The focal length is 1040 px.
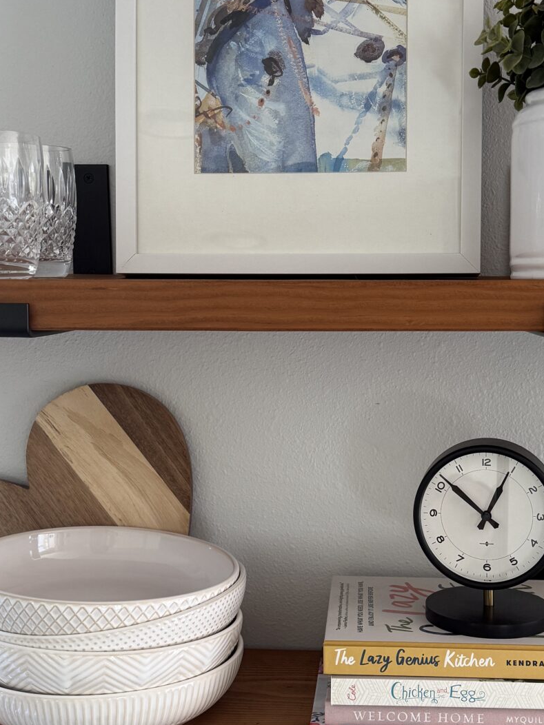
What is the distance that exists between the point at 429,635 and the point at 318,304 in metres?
0.31

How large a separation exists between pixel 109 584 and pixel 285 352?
0.30 metres

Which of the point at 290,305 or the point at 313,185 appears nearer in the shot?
the point at 290,305

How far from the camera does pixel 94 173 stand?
1.09 m

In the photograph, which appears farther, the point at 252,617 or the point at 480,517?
the point at 252,617

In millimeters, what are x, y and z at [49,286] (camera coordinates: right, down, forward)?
(-189, -65, 902)

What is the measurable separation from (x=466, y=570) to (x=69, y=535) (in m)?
0.41

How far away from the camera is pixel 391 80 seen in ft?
3.36

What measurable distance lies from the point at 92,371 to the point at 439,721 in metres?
0.52

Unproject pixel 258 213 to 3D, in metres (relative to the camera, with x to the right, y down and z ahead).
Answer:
(-0.01, -0.15, 1.05)

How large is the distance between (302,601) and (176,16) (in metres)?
0.62

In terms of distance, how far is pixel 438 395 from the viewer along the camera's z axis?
1.09 metres

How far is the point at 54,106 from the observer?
1108mm

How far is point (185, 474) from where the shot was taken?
111cm

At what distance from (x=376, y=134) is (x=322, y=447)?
33cm

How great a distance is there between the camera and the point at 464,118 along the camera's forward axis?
1.01 meters

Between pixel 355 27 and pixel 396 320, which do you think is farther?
pixel 355 27

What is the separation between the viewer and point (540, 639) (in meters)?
0.89

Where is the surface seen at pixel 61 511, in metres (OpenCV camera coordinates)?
(-0.22, 0.16, 1.13)

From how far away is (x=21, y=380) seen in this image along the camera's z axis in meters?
1.15

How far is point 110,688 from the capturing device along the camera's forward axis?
886mm
